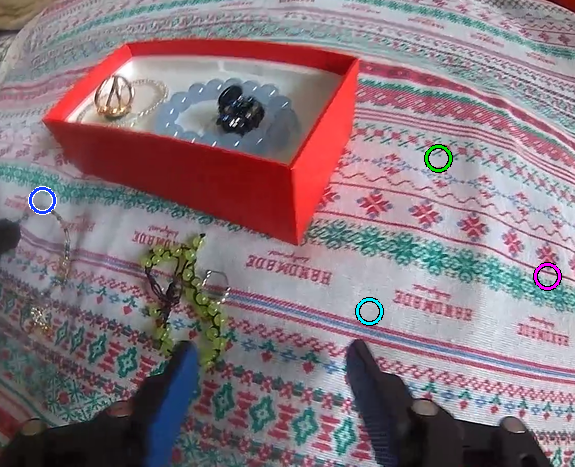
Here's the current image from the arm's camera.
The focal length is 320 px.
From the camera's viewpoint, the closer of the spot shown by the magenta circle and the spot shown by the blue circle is the spot shown by the magenta circle.
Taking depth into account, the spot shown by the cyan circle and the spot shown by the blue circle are 8.9 inches apart.
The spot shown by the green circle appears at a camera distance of 7.0 inches.
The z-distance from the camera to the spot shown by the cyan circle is 5.3 inches.
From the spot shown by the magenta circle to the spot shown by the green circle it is 3.8 inches.
